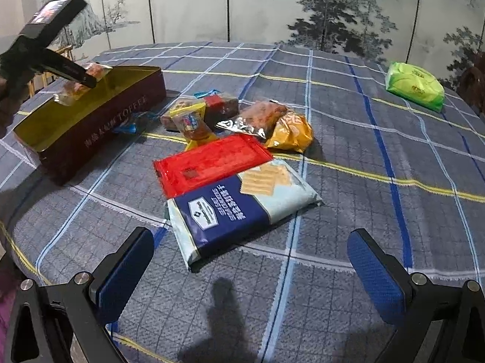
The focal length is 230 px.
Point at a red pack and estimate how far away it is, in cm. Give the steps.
Position in the image: (208, 163)
Endpoints: (159, 181), (262, 145)
Size in pixels = sqrt((262 - 159)^2 + (181 - 145)^2) = 109 px
True size: about 11.0 cm
Distance = focal length * true size / size in pixels = 230 * 11.0 / 109 = 23.2 cm
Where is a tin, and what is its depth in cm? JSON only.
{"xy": [100, 130], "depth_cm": 24.2}
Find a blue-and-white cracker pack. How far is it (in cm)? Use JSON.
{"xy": [241, 208], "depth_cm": 17.5}
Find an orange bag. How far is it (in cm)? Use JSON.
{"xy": [286, 130], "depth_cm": 24.2}
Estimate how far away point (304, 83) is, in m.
0.397
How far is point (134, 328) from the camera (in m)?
0.111
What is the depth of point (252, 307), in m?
0.131
